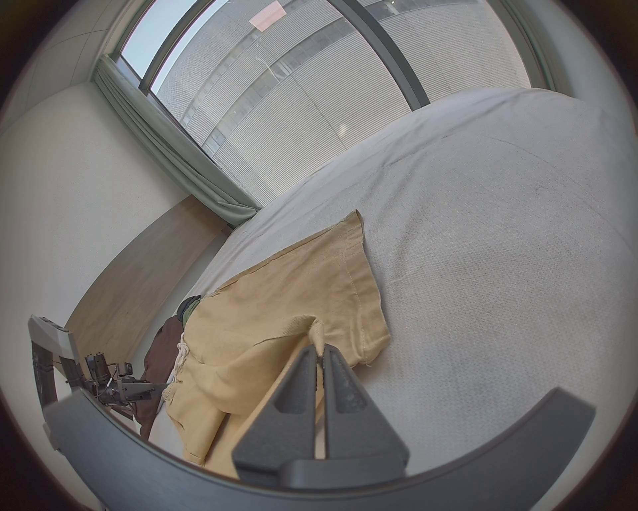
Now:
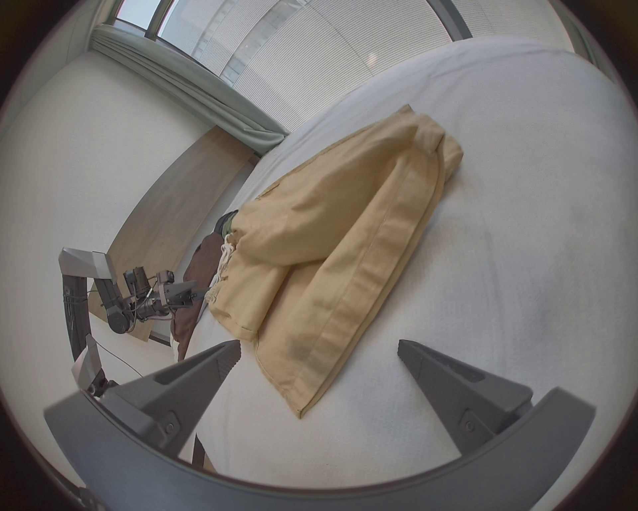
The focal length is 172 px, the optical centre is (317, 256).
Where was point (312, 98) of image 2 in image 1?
[283, 175]
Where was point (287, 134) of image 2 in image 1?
[259, 208]
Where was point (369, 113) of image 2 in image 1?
[322, 212]
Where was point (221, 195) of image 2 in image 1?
[191, 267]
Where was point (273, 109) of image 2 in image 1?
[247, 183]
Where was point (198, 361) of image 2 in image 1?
on the gripper
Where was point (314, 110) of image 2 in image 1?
[285, 186]
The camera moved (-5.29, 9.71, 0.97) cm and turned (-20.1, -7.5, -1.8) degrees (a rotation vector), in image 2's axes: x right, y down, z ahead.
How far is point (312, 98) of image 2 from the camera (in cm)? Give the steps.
In image 1: (283, 175)
Lens distortion: too large to triangulate
Depth by eye ~ 92.5 cm
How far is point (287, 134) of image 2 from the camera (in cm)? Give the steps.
In image 1: (259, 208)
Lens distortion: too large to triangulate
Depth by eye ~ 108.0 cm
